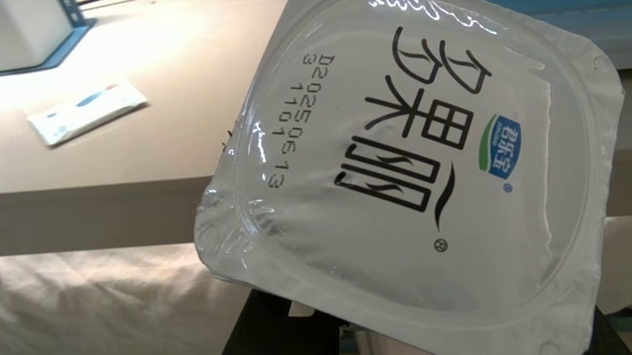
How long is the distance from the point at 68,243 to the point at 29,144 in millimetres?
130

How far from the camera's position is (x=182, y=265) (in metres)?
0.827

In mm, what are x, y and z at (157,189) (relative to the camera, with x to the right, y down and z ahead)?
(-160, 13, 505)

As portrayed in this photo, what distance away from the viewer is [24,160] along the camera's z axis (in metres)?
0.568

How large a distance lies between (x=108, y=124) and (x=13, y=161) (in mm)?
106

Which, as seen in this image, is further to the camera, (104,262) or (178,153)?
(104,262)

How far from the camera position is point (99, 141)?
0.577m

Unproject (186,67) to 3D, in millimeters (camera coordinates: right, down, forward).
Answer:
(-178, -153, 695)

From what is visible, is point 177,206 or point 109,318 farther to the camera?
point 109,318

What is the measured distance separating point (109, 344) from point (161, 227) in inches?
17.88

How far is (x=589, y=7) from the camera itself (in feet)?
1.745

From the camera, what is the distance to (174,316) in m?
0.822

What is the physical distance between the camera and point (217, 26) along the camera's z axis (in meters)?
0.803

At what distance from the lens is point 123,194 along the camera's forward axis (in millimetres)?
511

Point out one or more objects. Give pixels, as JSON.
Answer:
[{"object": "cup", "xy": [419, 174]}]

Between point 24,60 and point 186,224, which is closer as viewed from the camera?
point 186,224

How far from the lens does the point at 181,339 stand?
83.5cm

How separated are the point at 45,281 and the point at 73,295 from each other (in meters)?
0.063
